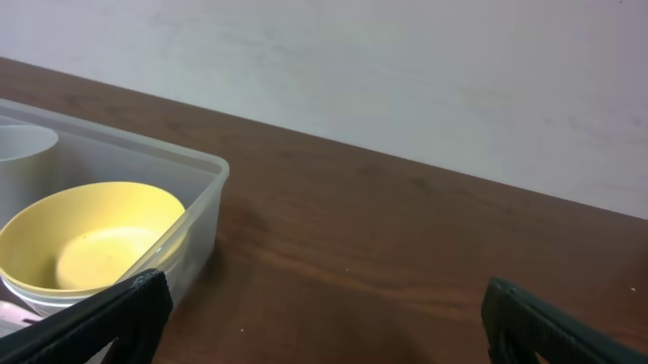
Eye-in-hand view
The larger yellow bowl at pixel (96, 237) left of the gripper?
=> Yes
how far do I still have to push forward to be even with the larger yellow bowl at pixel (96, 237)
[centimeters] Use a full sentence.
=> The axial distance from the jaws to the larger yellow bowl at pixel (96, 237) is 14.6 cm.
